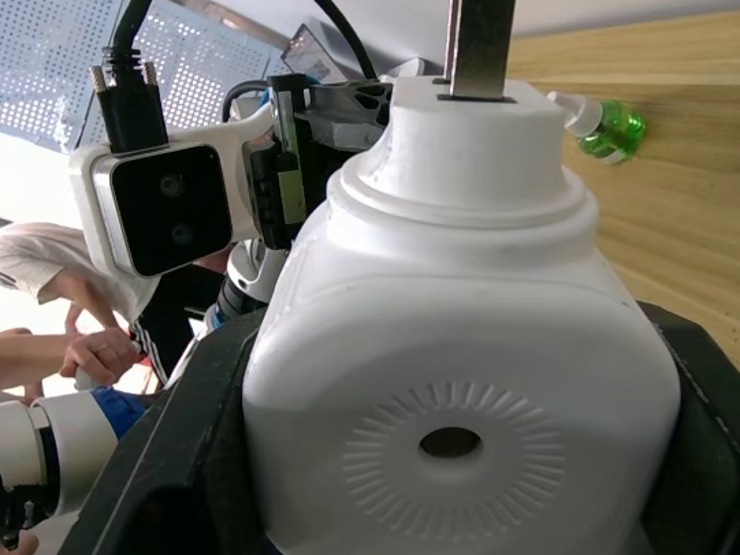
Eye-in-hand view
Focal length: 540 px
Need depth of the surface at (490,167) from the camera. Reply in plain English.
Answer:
The surface at (490,167) appears at a camera distance of 62 mm.
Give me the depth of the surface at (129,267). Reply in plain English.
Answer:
From where the picture was taken, the surface at (129,267) is about 174 mm away.
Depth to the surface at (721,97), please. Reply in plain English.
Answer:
The camera sees the surface at (721,97) at a depth of 333 mm.
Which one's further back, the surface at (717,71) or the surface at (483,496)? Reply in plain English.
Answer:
In this photo, of the surface at (717,71) and the surface at (483,496), the more distant one is the surface at (717,71).
